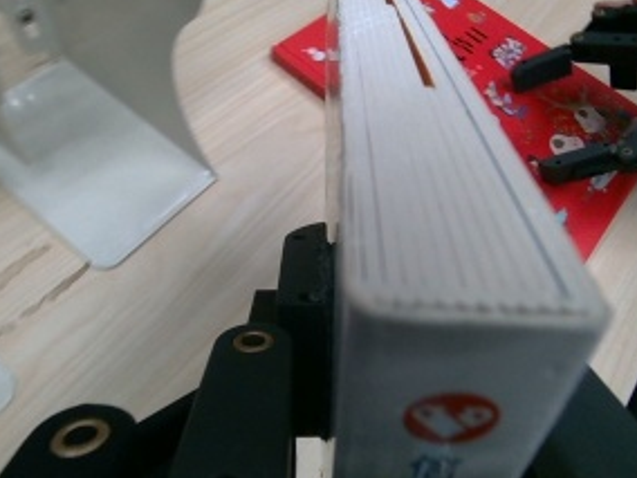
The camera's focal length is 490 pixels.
less depth (pixel x=227, y=72 vs pixel x=135, y=182) = pixel x=135, y=182
pixel x=111, y=362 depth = 9 in
further back: pixel x=70, y=189 or pixel x=243, y=93 = pixel x=243, y=93
measured depth of pixel x=39, y=79 = 12 in
range to pixel x=84, y=194 = 11 in
straight-line distance pixel x=135, y=182 to pixel x=243, y=93 = 4 in
